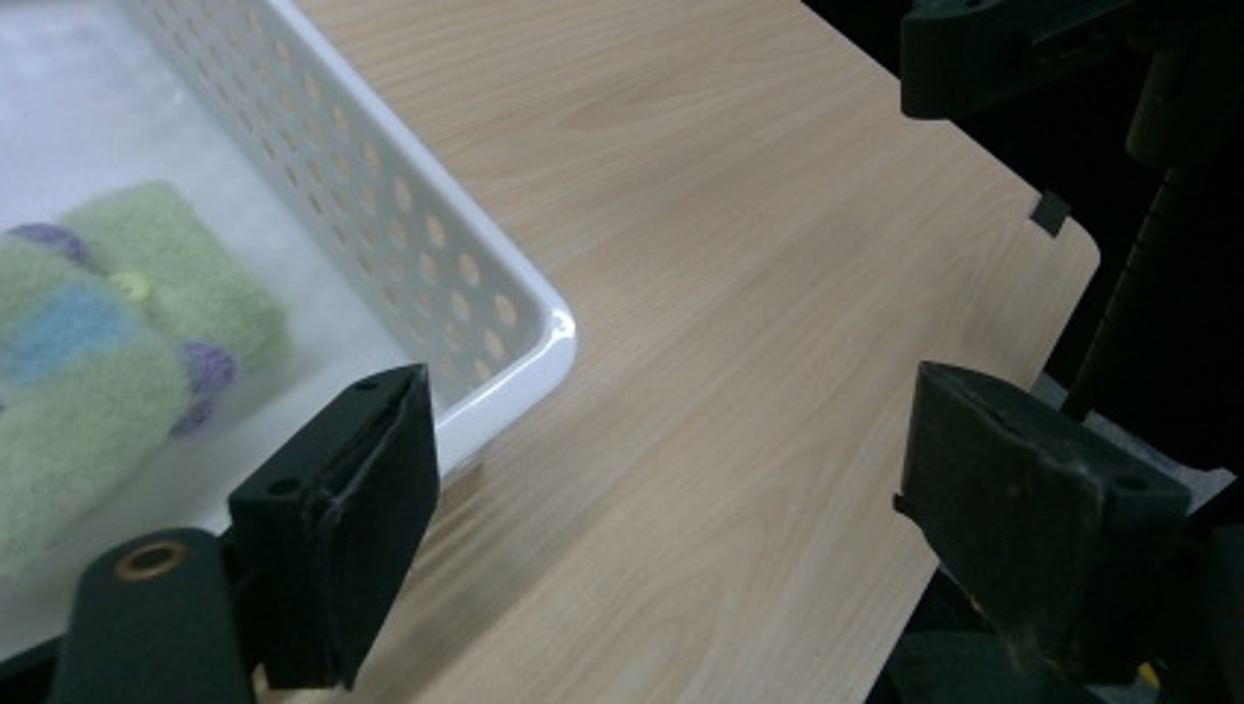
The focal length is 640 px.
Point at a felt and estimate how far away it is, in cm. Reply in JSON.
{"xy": [92, 374], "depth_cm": 14.6}
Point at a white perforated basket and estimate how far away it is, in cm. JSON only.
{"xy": [195, 95], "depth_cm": 25.0}
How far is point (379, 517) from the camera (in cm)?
7.7
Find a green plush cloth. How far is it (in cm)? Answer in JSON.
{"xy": [154, 247], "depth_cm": 17.5}
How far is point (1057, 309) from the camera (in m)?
0.366
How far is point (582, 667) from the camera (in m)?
0.189
